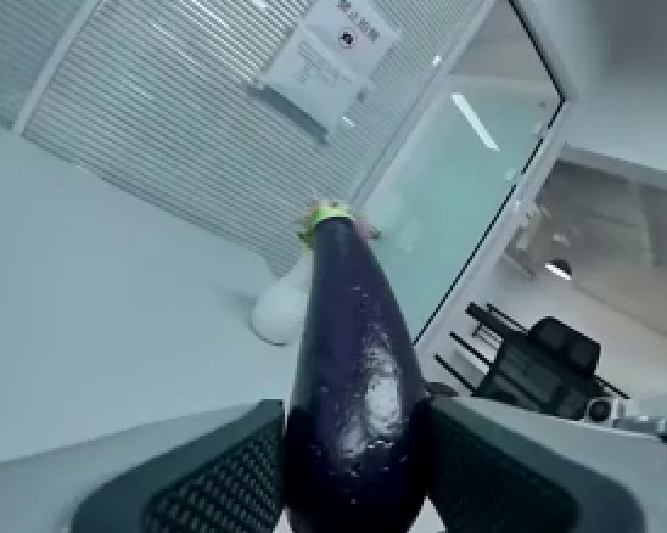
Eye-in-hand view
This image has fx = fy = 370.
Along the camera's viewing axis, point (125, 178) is 3 ft out.
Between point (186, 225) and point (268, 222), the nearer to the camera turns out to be point (186, 225).
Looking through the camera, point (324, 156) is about 4 ft away.
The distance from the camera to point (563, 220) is 17 ft.
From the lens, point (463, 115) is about 5 ft away.
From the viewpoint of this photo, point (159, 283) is 2 ft away.
